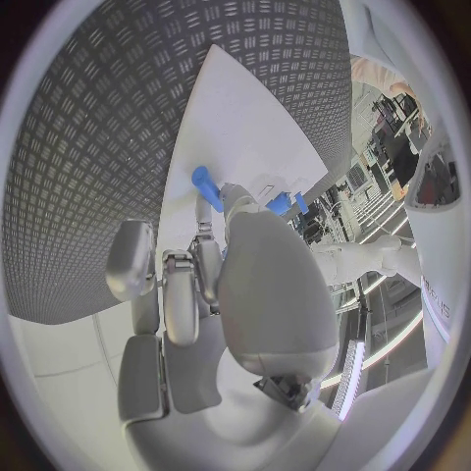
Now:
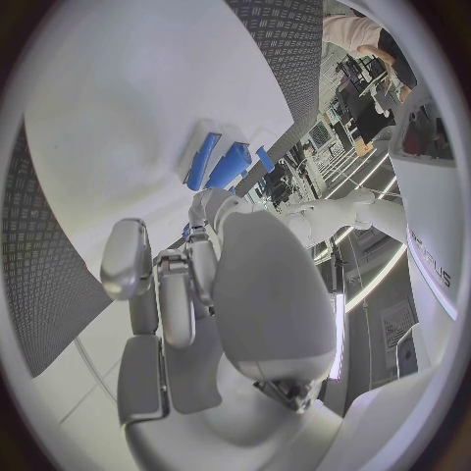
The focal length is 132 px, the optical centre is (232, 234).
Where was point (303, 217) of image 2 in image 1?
[331, 257]
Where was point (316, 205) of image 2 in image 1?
[344, 247]
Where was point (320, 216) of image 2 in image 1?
[347, 258]
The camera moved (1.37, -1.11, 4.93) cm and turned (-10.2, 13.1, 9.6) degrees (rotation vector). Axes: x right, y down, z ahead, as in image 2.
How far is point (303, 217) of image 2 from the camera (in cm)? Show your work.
In image 1: (331, 257)
Lens distortion: too large to triangulate
Estimated depth ≈ 34.5 cm
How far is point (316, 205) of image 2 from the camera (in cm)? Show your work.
In image 1: (344, 247)
Lens distortion: too large to triangulate
Estimated depth ≈ 35.2 cm
